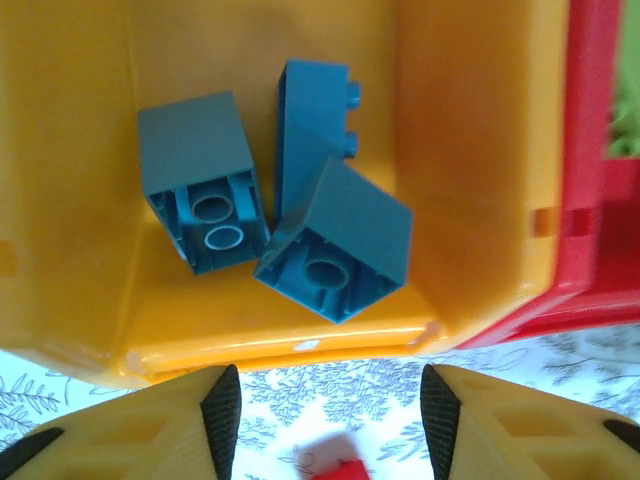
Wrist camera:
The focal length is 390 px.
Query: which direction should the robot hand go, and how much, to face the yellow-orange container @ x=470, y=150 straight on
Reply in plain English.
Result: Go 37 millimeters right and 48 millimeters up.
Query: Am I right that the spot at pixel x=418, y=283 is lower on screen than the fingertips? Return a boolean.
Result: False.
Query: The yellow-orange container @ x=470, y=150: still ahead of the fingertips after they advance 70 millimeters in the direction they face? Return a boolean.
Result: False
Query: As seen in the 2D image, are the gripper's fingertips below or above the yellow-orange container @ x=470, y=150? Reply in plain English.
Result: In the 2D image, the gripper's fingertips are below the yellow-orange container @ x=470, y=150.
